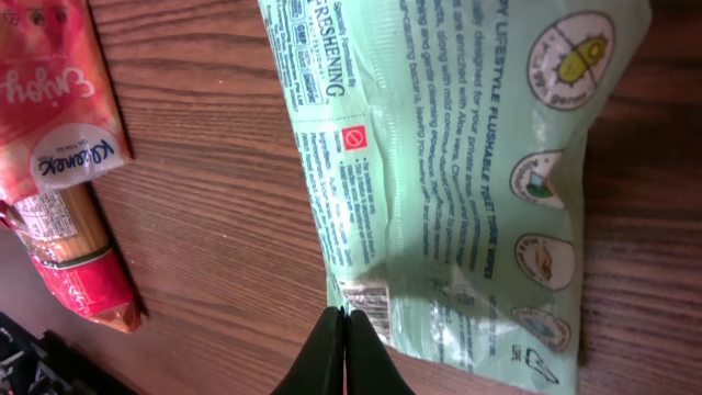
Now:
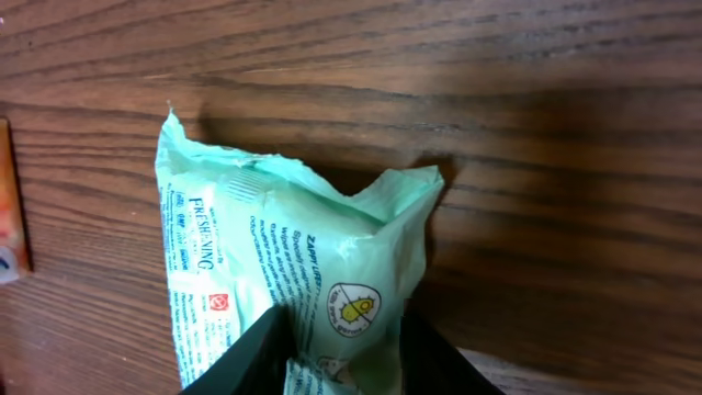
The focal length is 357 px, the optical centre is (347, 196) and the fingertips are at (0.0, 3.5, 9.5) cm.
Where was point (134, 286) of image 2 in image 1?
[227, 163]
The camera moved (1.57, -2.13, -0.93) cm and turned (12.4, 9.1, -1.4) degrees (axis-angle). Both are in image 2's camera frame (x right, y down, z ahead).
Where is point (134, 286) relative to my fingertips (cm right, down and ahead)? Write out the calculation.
In image 1: (227, 163)
Lens distortion: small
With the camera's turn undone = (227, 163) rotated by (-12.4, -9.1, 1.4) degrees = (159, 237)
Disparity in y = 237 - 286 = -49 px
Pixels from centre = 237 - 196 = 41 px
Depth = (focal length · move down - pixels from centre · move ahead) / disparity = (357 · (-2.13) - 41 · (-0.93)) / (-49) = (-760.41 - (-38.13)) / (-49) = -722.28 / (-49) = 14.7 cm
Right of the camera ≈ -8.9 cm
Down from the camera ≈ 3.8 cm
From the fingertips = (right, down, depth) - fingertips = (-8.9, 3.8, 14.7) - (0.0, 3.5, 9.5) = (-8.9, 0.3, 5.2) cm
Is that point where the fingertips would close? no
